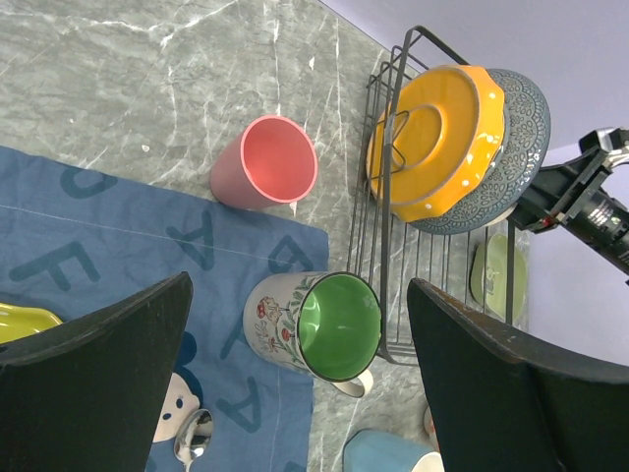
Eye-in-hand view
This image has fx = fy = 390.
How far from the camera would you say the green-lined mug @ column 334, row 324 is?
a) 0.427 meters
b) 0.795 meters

a)

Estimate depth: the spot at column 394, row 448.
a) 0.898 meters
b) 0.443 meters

b)

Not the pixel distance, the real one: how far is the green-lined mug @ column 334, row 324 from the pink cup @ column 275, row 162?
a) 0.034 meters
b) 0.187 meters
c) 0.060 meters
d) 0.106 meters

b)

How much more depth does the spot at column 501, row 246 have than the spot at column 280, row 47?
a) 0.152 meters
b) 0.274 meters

b)

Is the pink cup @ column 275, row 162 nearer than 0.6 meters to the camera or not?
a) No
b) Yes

b)

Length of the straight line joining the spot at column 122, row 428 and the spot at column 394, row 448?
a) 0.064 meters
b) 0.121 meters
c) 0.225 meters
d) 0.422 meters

d)

